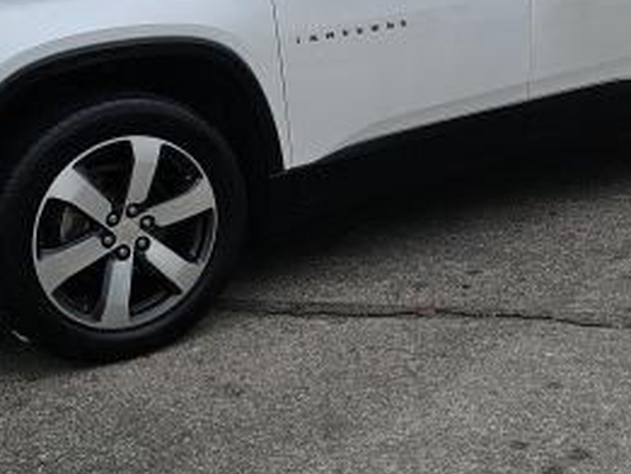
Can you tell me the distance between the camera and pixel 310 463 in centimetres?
308

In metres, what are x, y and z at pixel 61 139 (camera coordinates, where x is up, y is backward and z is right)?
(0.28, -3.35, -0.73)

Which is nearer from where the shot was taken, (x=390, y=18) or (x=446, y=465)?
(x=446, y=465)

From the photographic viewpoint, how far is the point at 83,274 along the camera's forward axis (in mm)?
3578

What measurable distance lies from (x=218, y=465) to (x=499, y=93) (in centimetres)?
197

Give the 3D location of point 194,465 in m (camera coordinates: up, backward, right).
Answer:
(-0.59, -3.09, -0.31)

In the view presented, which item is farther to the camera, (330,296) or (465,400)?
(330,296)

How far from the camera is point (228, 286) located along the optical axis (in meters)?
4.25

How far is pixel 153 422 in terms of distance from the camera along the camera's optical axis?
332cm

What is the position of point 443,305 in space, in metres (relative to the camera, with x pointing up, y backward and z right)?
(-0.24, -4.04, 0.45)

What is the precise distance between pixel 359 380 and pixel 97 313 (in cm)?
82

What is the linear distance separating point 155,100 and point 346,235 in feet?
4.86

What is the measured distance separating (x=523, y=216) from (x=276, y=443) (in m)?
2.17

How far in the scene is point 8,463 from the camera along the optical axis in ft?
10.3

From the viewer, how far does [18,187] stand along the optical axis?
3.31m

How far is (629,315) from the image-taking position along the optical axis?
391 centimetres

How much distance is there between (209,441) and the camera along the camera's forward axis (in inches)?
126

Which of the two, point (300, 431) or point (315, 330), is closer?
point (300, 431)

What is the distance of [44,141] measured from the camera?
3330 millimetres

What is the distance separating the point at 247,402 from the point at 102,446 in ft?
1.44

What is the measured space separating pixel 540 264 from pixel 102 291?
172cm
